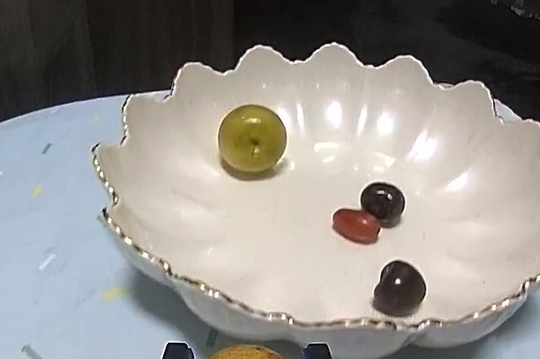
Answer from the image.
> From the camera's view, is the claim 'the black built-in appliance seen at (x=457, y=19) is not right of the green fruit seen at (x=251, y=138)' mistaken? Return JSON.
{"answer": "yes"}
> Does a leftward nudge carry the black built-in appliance seen at (x=457, y=19) away from the centre or toward the centre of the image? Return JSON.
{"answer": "toward the centre"}
> After a left-right flip of the image, is the small red tomato seen at (x=356, y=225) to the right or left of the green fruit seen at (x=251, y=138)? Return JSON.
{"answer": "left"}
> Which side, right or left, should the arm veer to avoid clipping the small red tomato seen at (x=356, y=225)? Return JSON.
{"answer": "left"}
